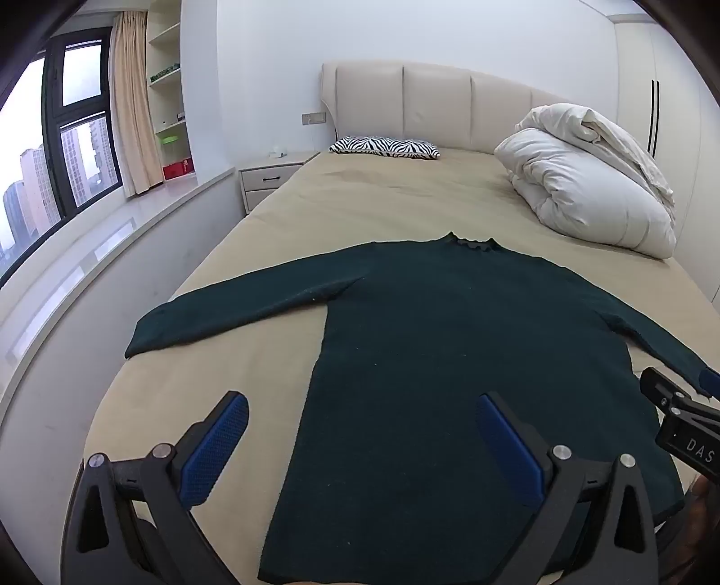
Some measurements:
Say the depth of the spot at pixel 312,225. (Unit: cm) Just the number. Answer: 62.6
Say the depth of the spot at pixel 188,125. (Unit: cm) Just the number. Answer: 149.2
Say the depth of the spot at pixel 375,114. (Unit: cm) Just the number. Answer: 156.4
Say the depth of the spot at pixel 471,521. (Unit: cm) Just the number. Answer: 17.1
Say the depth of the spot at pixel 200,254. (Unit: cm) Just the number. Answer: 148.3
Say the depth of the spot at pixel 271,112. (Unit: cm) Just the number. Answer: 171.5
